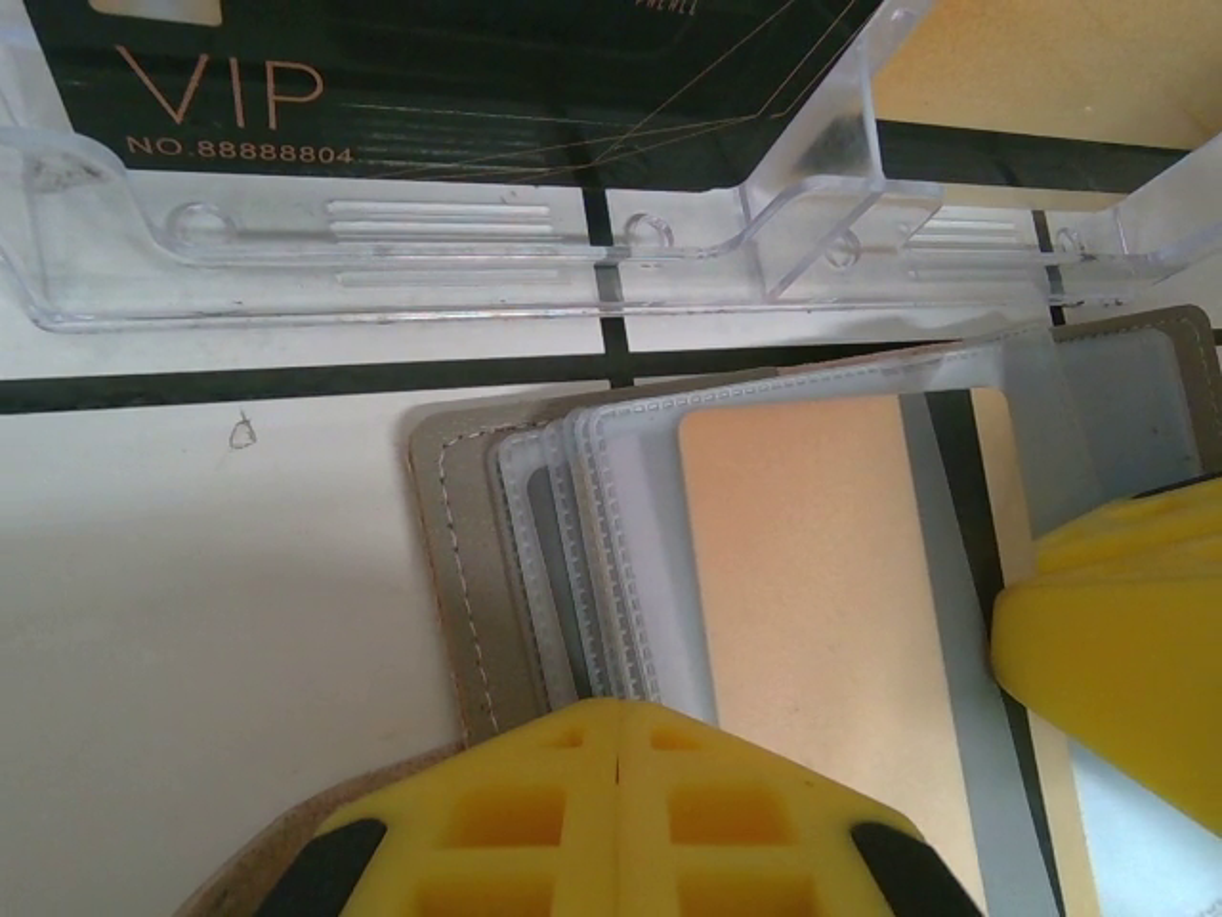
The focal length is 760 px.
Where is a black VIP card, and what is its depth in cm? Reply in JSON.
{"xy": [478, 77], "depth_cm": 8.8}
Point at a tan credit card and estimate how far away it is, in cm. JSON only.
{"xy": [802, 554], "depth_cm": 10.1}
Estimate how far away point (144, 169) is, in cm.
8.9
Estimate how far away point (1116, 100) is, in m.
0.121
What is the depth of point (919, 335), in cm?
13.7
